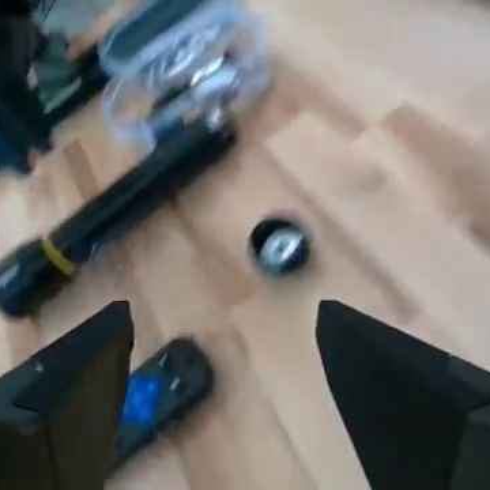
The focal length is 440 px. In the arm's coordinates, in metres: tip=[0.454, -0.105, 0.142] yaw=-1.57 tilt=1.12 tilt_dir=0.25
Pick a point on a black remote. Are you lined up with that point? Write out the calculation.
Black remote: at (170, 383)
Going straight down, the gripper lands at: (343, 453)
Gap right in the picture ≈ -0.081 m
Gap up in the picture ≈ 0.041 m
Picture right, in the arm's axes = (cos(yaw), sin(yaw)) = (cos(-1.57), sin(-1.57)) = (0.001, -1.000)
Picture up, in the arm's axes = (-sin(yaw), cos(yaw)) = (1.000, 0.001)
Move = gap right × picture right + gap up × picture up = -0.081 × (0.001, -1.000) + 0.041 × (1.000, 0.001) = (0.041, 0.081) m
Goal = tip + move = (0.454, -0.105) + (0.041, 0.081) = (0.495, -0.024) m
Length of the move = √(0.041² + 0.081²) = 0.091 m
Lined up (within 0.02 m)? 0.091 ≥ 0.02, so no
